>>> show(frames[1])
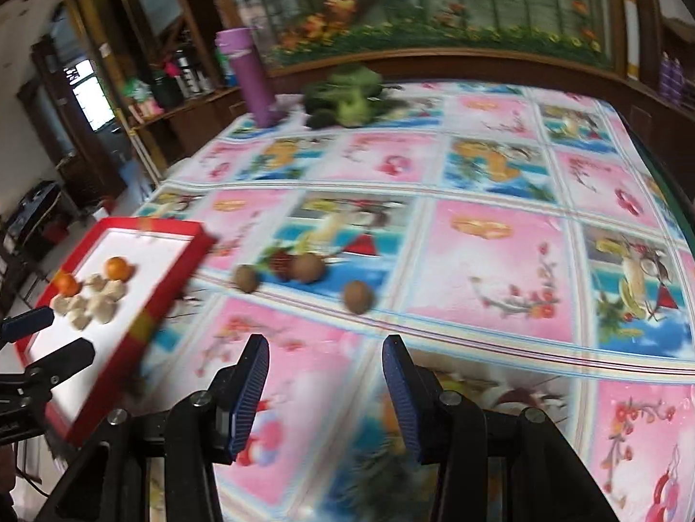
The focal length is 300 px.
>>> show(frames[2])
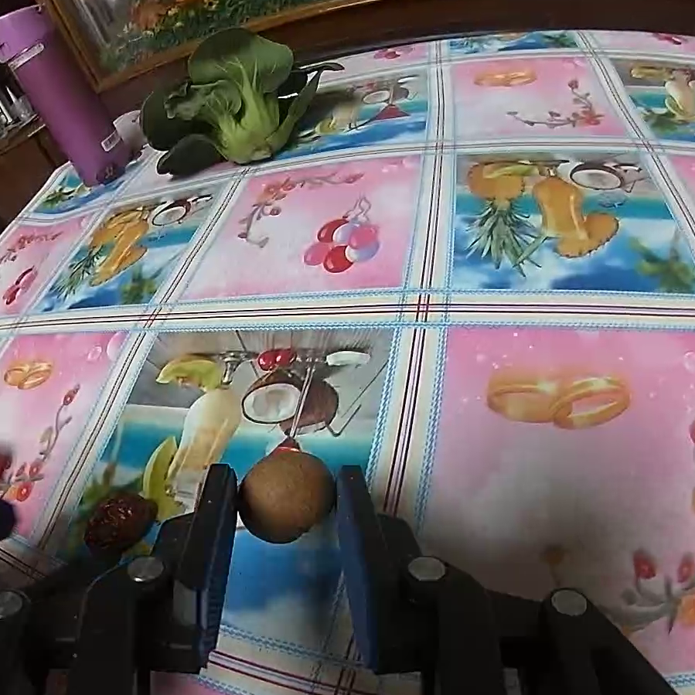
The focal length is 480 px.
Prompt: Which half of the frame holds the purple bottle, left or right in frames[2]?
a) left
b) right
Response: a) left

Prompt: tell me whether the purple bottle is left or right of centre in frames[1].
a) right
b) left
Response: b) left

